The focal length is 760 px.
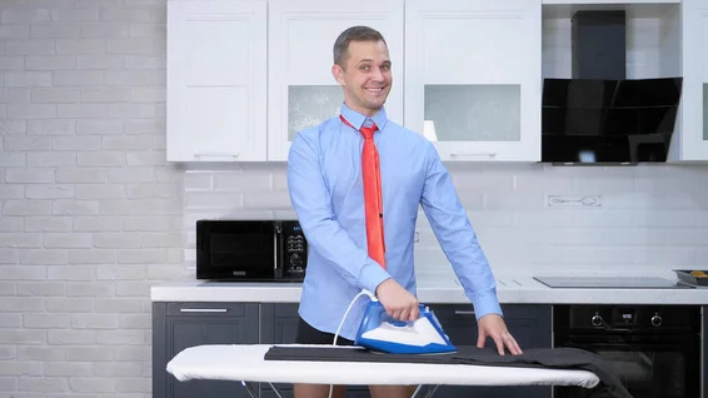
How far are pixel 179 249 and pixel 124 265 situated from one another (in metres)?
0.29

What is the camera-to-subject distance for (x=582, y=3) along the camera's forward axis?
3.44 m

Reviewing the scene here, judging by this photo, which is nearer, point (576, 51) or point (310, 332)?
point (310, 332)

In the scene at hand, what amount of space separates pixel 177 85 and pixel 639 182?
7.44 feet

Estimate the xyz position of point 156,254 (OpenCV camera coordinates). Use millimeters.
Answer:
(-989, 280, 3836)

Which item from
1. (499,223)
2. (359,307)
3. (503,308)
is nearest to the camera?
(359,307)

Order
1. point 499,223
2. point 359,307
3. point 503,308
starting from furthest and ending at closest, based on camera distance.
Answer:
point 499,223 → point 503,308 → point 359,307

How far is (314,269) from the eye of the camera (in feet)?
7.07

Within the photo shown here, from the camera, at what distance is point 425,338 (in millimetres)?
1805

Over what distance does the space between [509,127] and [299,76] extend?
97cm

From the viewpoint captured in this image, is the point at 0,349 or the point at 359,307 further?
the point at 0,349

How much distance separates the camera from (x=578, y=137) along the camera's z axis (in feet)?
11.4

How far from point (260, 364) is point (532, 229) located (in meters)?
2.38

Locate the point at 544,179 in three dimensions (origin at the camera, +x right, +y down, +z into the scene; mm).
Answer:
(945, -96, 3773)

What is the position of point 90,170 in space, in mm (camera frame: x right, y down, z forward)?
(-1328, -142, 3855)

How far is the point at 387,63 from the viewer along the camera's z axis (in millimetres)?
2024

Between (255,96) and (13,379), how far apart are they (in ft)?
6.33

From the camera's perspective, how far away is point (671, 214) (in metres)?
3.73

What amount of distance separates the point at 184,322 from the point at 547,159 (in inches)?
69.1

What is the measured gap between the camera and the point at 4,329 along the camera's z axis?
3.87m

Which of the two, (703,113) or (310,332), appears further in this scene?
(703,113)

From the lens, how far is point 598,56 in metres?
3.60

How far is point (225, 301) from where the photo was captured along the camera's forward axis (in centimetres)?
322
